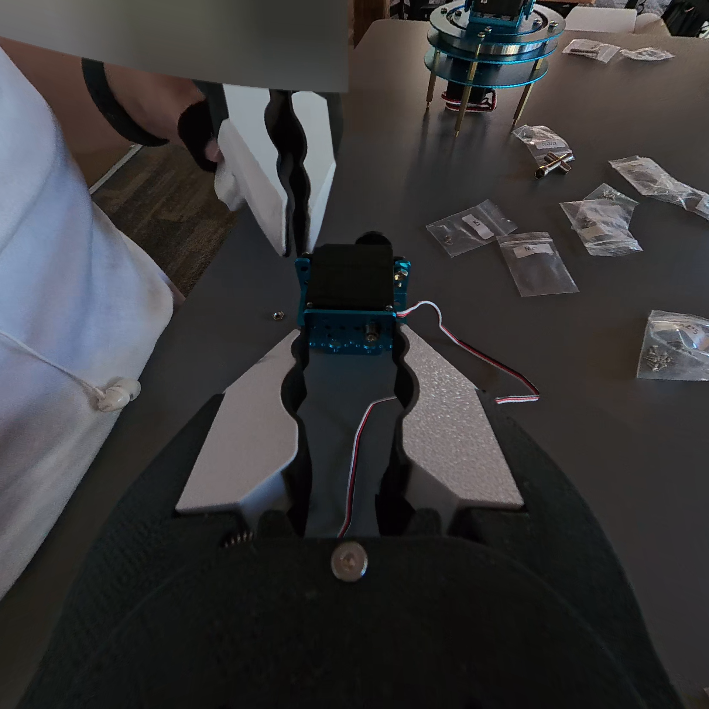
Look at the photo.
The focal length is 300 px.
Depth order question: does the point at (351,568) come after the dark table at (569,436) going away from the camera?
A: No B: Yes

A

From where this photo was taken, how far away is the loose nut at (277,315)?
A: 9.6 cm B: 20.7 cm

B

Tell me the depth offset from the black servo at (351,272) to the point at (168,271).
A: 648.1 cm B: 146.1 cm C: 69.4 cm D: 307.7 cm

B

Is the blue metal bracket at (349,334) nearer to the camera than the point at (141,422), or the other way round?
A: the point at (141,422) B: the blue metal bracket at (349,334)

B

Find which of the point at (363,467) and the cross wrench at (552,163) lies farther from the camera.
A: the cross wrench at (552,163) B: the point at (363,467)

A

